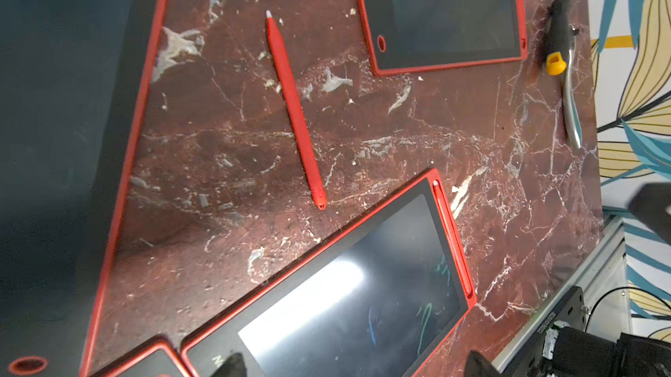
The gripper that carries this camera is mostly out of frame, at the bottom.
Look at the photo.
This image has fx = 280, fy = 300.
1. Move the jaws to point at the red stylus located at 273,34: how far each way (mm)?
left by 49 millimetres / up by 98 millimetres
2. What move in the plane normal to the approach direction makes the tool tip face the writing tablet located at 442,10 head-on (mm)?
right by 77 millimetres / up by 120 millimetres
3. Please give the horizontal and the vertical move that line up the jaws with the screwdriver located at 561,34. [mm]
right by 245 millimetres / up by 108 millimetres
